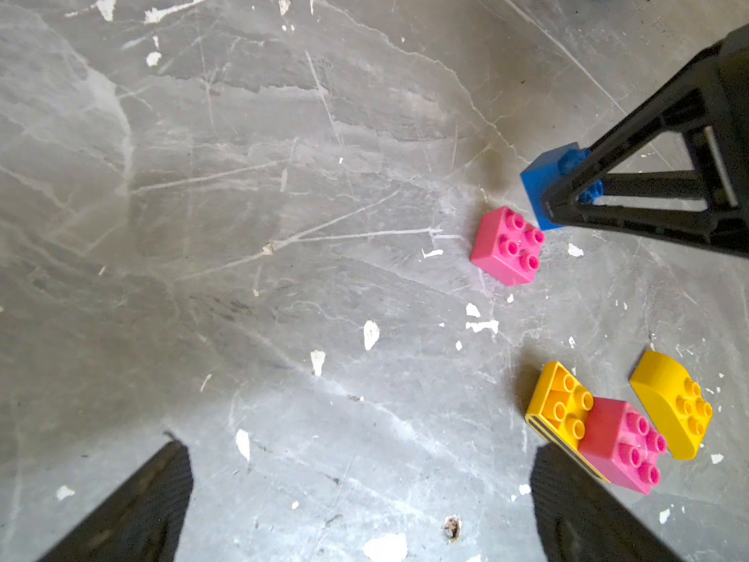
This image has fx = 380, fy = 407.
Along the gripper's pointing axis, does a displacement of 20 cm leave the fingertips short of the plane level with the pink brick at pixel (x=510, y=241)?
no
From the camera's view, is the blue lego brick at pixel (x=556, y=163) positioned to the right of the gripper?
yes
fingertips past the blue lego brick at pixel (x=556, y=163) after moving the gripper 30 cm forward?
yes
